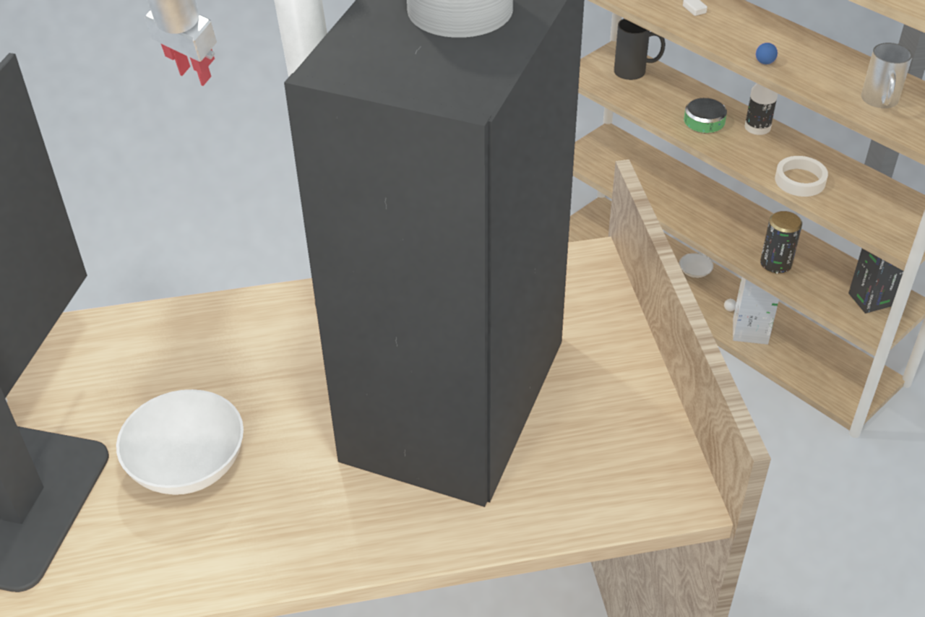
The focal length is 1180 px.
A string stretched from pixel (318, 36) to pixel (170, 443) would measure 0.56 m.
The nearer to the camera, of the bowl at (181, 441) and pixel (346, 66), is pixel (346, 66).
For pixel (337, 446) versus pixel (462, 50), closer to the camera is pixel (462, 50).
In this photo, of pixel (318, 36) and pixel (170, 443), the one closer to the camera is pixel (318, 36).
